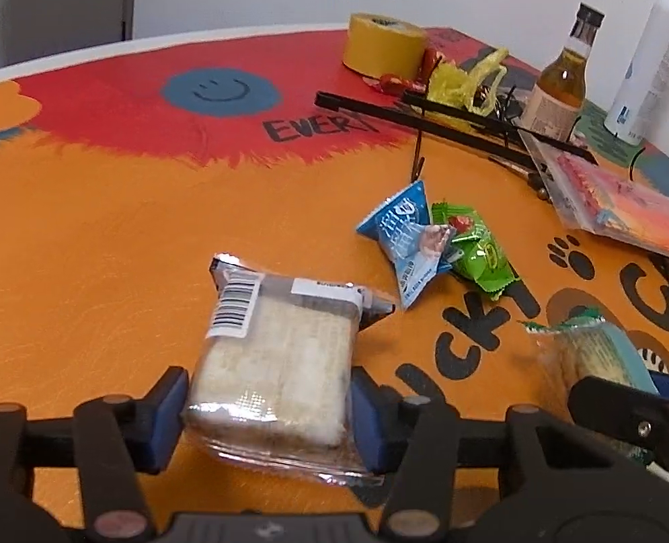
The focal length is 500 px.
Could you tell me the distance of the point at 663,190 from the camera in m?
0.494

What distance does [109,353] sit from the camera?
0.187m

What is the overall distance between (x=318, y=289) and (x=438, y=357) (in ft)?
0.290

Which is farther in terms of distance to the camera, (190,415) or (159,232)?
(159,232)

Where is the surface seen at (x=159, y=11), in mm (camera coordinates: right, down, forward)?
(-593, -924, 1522)

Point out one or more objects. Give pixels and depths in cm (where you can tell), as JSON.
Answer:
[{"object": "white spray can", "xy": [649, 62], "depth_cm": 49.9}, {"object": "colourful table", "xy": [37, 267], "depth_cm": 20.7}, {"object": "clear-wrapped pale wafer pack", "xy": [280, 358]}, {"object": "green snack packet", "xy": [478, 251], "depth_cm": 25.8}, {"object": "blue snack packet", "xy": [403, 232], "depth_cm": 24.5}, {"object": "amber bottle", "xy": [565, 78], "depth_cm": 40.7}]

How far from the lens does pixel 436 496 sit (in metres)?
0.070

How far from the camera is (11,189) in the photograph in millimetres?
241

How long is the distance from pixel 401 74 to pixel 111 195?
1.033 ft

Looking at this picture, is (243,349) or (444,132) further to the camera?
(444,132)

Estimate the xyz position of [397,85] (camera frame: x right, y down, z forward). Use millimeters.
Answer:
(61, -170, 438)

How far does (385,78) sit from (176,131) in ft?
0.701

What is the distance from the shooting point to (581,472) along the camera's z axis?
2.76 inches

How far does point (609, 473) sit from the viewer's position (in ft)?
0.227

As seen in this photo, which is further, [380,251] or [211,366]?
[380,251]

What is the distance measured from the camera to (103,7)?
158.3cm

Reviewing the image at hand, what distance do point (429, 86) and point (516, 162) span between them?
105mm

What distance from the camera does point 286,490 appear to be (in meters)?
0.167
